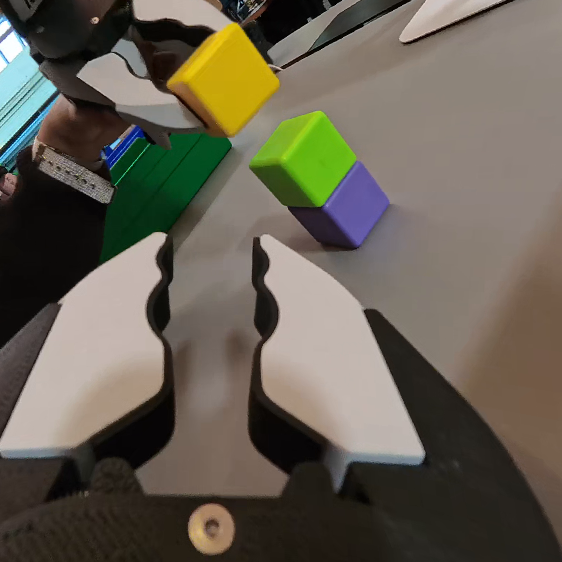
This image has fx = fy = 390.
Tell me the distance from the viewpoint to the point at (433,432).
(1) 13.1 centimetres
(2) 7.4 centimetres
2

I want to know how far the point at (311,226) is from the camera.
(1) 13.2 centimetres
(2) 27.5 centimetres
2

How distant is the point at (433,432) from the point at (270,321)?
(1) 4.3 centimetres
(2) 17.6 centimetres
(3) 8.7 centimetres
1

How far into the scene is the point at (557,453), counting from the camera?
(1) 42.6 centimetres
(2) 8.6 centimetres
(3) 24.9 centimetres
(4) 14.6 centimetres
4

